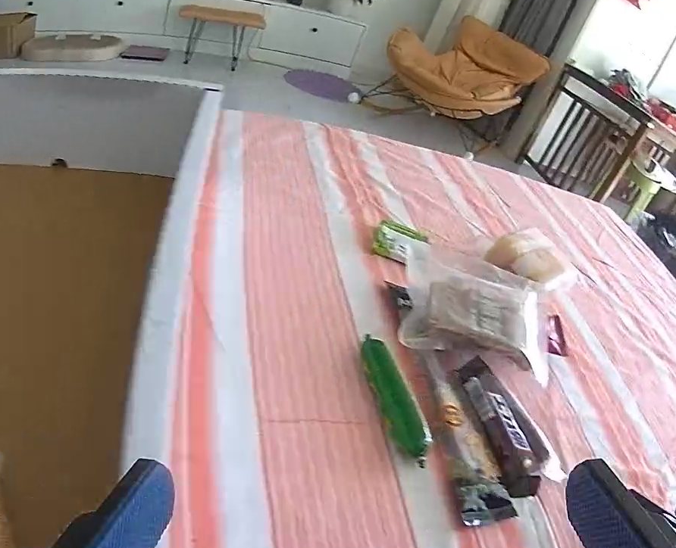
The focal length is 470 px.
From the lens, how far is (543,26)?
225.6cm

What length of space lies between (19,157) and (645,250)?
3.200ft

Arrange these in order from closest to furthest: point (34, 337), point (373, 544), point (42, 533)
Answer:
point (42, 533) < point (373, 544) < point (34, 337)

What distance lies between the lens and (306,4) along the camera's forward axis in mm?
2530

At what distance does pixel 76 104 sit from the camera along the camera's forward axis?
35.5 centimetres

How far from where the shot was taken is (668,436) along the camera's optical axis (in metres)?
0.359

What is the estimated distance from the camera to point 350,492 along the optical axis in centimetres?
24.0

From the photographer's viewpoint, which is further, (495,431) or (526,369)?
(526,369)

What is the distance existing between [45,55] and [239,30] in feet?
3.613

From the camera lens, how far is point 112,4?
2131mm

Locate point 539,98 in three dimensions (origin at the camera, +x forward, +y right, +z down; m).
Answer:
(2.384, 1.137, -1.048)

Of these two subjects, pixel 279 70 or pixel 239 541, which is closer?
pixel 239 541

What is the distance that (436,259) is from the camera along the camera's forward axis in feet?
1.251

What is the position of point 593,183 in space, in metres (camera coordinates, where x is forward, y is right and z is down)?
(2.053, 1.259, -0.484)

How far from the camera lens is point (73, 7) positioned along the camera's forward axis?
2.065 m

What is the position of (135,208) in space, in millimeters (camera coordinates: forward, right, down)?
(369, -172, -59)

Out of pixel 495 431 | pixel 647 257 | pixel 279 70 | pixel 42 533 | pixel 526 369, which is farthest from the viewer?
pixel 279 70

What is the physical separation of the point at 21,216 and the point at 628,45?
3041 mm

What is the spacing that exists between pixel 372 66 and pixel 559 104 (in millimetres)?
1219

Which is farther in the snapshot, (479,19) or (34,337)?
(479,19)

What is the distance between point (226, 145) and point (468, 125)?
247.8cm

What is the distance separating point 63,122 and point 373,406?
36.7cm

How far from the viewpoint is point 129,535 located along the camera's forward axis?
80mm
